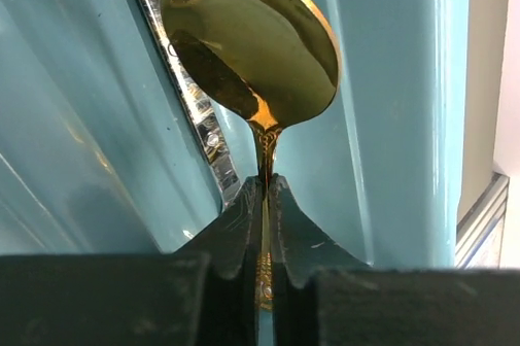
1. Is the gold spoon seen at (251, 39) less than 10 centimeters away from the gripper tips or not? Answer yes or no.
yes
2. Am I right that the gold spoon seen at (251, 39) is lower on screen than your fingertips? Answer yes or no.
no
